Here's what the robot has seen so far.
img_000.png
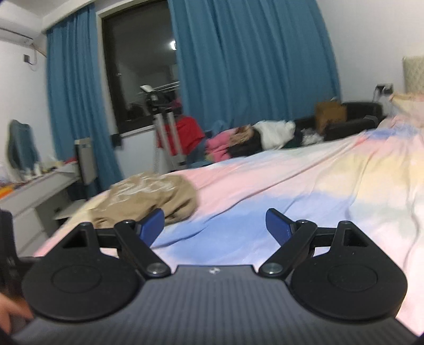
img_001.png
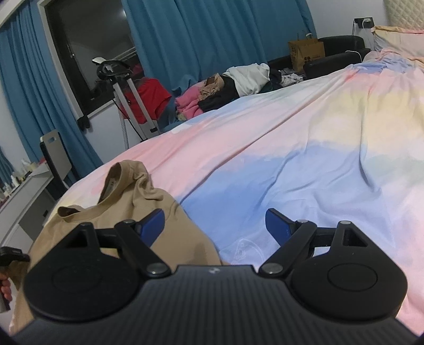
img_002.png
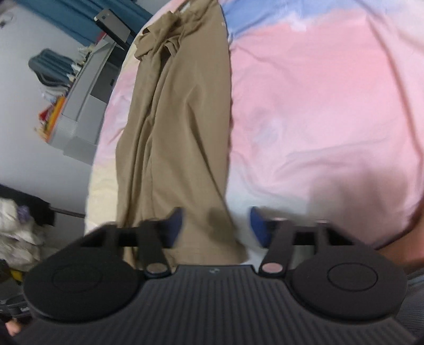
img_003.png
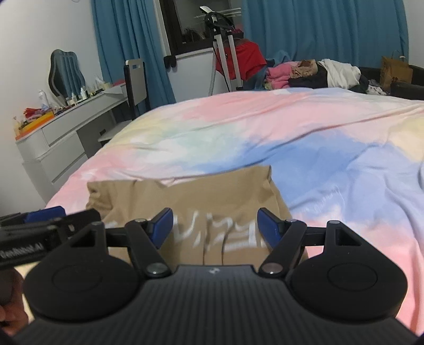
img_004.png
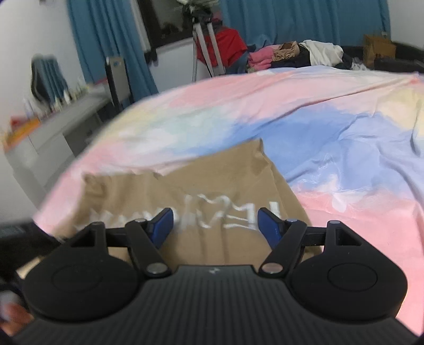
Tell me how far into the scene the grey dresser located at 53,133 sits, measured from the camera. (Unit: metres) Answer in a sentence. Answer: The grey dresser located at 53,133 is at a depth of 0.96m.
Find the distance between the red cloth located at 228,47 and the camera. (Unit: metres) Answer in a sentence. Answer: The estimated depth of the red cloth located at 228,47 from the camera is 1.15m.
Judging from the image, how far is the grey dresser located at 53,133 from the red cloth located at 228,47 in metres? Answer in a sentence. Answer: A straight line from the grey dresser located at 53,133 to the red cloth located at 228,47 would be 1.30m long.
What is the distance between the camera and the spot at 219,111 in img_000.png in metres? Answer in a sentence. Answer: In camera coordinates, the spot at 219,111 in img_000.png has a depth of 1.65m.
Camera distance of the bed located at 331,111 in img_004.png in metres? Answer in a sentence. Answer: The distance from the camera to the bed located at 331,111 in img_004.png is 0.34m.
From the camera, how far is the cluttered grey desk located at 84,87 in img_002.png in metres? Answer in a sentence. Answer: The camera sees the cluttered grey desk located at 84,87 in img_002.png at a depth of 1.18m.
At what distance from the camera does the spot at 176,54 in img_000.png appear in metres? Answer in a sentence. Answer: Relative to the camera, the spot at 176,54 in img_000.png sits at a depth of 1.48m.
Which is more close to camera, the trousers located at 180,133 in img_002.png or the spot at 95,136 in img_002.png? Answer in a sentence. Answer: Of the trousers located at 180,133 in img_002.png and the spot at 95,136 in img_002.png, the one in front from the camera's view is the trousers located at 180,133 in img_002.png.
